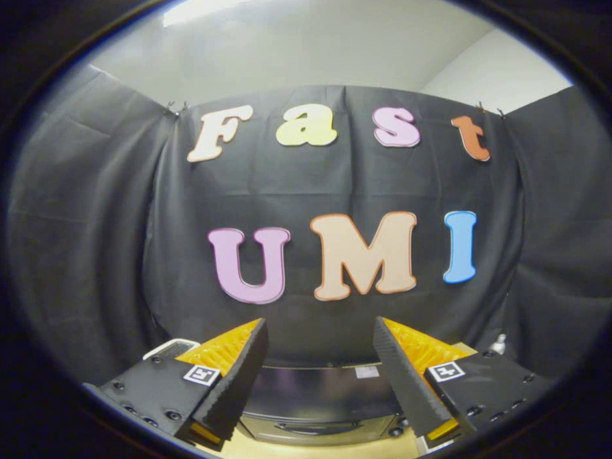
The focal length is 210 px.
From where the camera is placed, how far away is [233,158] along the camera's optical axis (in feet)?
2.579

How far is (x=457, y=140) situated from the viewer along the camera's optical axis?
702 millimetres

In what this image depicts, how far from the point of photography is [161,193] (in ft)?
2.633

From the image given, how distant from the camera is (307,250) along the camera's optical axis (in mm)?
715

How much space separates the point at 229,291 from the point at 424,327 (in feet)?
2.539

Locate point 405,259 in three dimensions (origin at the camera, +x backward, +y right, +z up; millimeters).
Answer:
(-685, 348, -121)

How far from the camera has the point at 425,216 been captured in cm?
68.9

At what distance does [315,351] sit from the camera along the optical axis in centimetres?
68.2

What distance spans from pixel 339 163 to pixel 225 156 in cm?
46.2

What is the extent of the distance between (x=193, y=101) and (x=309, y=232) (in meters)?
1.171

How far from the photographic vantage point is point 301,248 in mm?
717

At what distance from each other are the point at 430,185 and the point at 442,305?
1.777ft

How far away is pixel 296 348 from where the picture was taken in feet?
2.256

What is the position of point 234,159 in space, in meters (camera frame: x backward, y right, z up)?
(-0.784, -0.288, 0.322)

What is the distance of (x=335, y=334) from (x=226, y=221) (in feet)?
2.036

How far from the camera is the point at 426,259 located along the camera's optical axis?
68.0 centimetres

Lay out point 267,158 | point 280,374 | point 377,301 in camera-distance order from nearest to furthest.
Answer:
point 280,374, point 377,301, point 267,158

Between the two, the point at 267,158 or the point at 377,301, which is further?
the point at 267,158

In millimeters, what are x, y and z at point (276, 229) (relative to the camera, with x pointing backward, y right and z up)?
(-725, -103, -1)

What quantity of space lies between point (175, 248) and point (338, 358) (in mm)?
825

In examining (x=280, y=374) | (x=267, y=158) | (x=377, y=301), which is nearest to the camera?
(x=280, y=374)

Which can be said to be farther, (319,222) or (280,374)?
(319,222)

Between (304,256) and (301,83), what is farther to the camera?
(301,83)
